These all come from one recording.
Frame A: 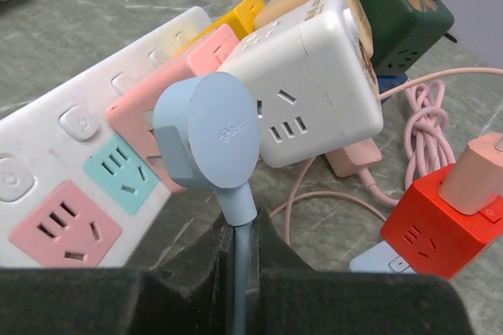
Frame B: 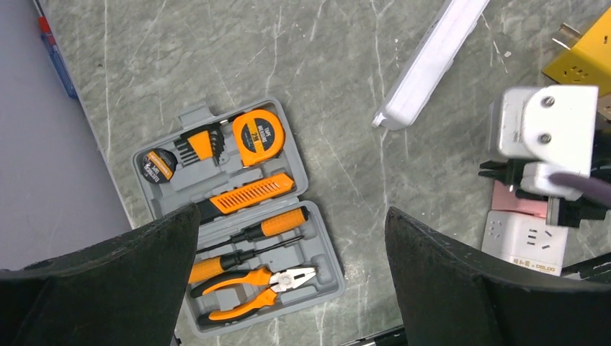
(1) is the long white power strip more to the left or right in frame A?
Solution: left
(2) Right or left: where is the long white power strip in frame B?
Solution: right
